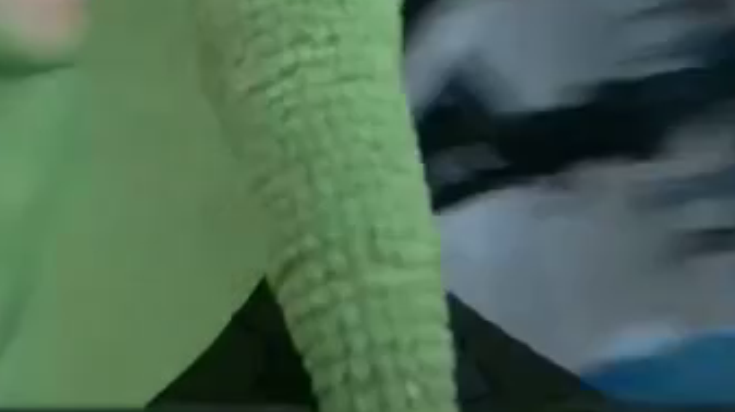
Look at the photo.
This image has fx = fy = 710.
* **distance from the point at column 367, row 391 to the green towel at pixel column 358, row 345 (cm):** 0.4
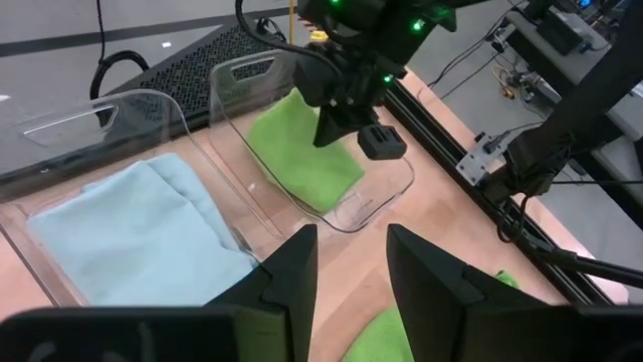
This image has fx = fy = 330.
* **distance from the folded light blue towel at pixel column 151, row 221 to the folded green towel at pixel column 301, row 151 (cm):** 21.8
